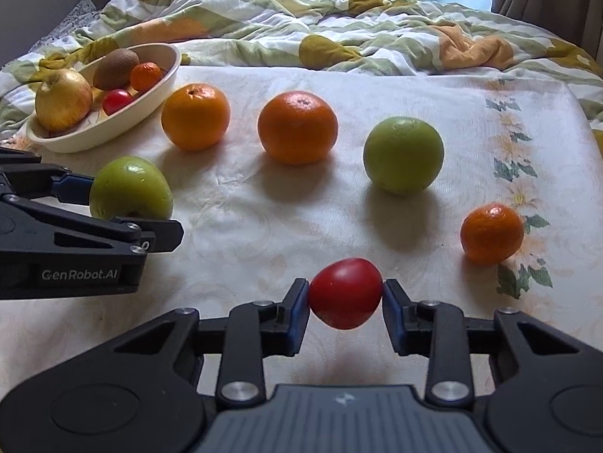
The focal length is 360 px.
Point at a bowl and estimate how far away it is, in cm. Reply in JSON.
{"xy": [97, 129], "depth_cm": 25.5}
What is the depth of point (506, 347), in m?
0.07
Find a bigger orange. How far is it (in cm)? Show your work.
Position in the image: (297, 124)
Edges: (258, 128), (338, 128)
Size in pixels = 338 - 258 = 80 px
True size ~ 5.7 cm
Depth = focal length * true size / size in pixels = 360 * 5.7 / 80 = 25.6 cm
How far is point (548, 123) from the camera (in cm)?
28.8
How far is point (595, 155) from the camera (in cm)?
24.5
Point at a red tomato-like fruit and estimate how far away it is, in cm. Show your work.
Position in the image: (345, 294)
Edges: (320, 318), (373, 265)
Size in pixels = sqrt((373 - 320)**2 + (318 - 265)**2) = 75 px
True size ~ 2.9 cm
Depth = focal length * true size / size in pixels = 360 * 2.9 / 75 = 13.9 cm
